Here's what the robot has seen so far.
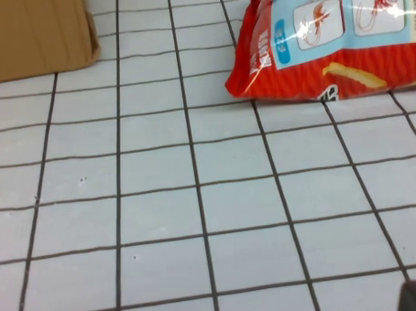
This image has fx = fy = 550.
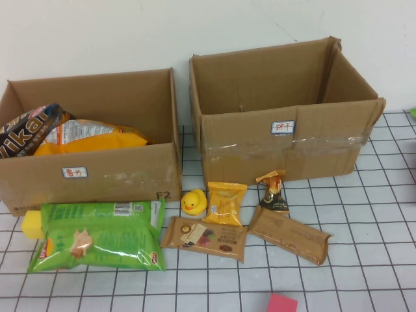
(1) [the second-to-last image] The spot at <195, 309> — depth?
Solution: Somewhere near 11.2 inches.
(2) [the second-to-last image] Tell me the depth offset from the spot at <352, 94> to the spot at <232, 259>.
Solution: Close to -4.1 inches.
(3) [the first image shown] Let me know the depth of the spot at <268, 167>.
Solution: Roughly 14.3 inches.
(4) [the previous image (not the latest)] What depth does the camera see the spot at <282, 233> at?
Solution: Roughly 12.6 inches from the viewpoint.
